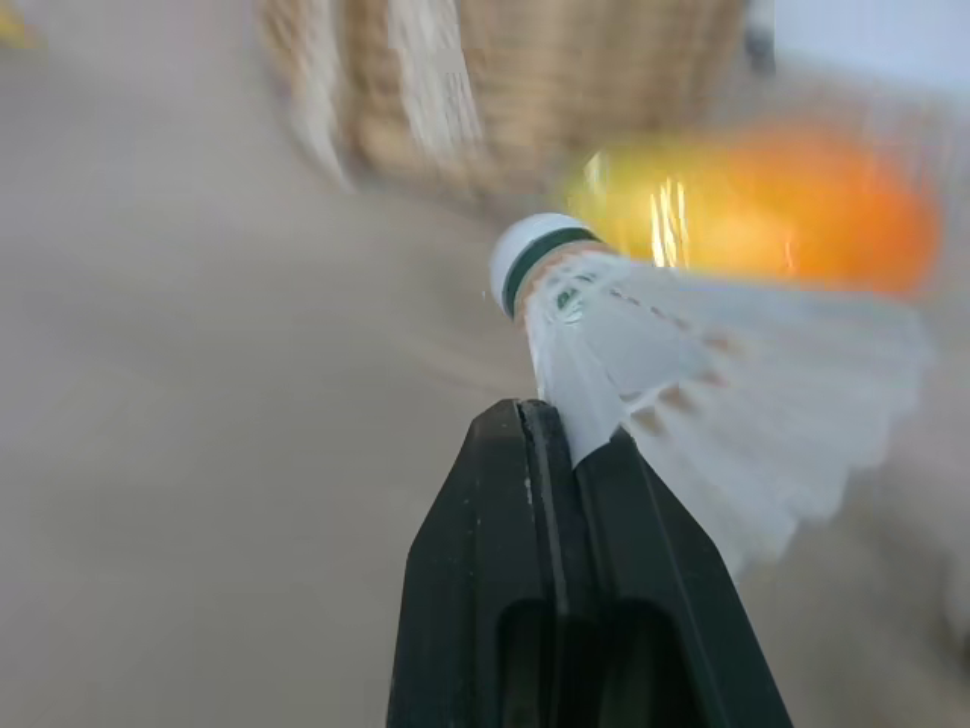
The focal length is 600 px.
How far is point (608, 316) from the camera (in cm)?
10.3
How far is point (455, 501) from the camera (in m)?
0.068
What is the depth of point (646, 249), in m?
0.153
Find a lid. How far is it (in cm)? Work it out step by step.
Location: (534, 235)
Edge pixels: (491, 291), (572, 217)
Size in the image = √((572 − 491)² + (291 − 217)²) = 110 px
Real size ≈ 2.3 cm
Depth = focal length × real size ÷ size in the image = 600 × 2.3 ÷ 110 = 12.5 cm
